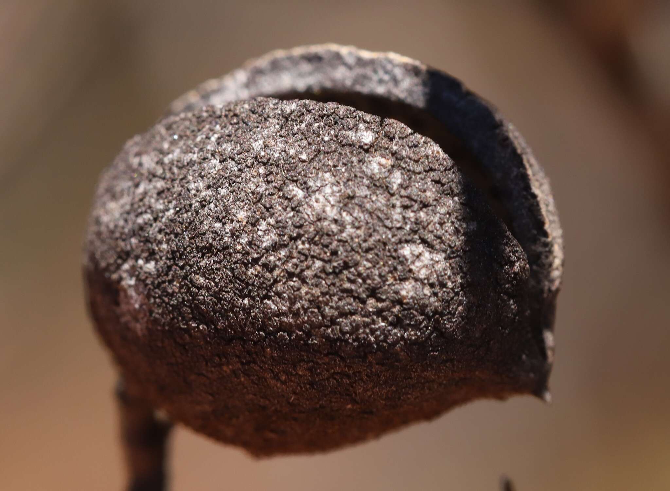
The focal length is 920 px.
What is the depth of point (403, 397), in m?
0.045
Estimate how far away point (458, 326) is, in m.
0.043
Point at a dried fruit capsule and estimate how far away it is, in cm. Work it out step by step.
Location: (323, 253)
Edge pixels: (85, 269), (557, 236)
Size in pixels = √((557 - 85)² + (269 - 236)²) = 473 px
Actual size ≈ 2.3 cm
Depth = focal length × actual size / size in pixels = 920 × 2.3 / 473 = 4.5 cm
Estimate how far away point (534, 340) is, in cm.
4.8
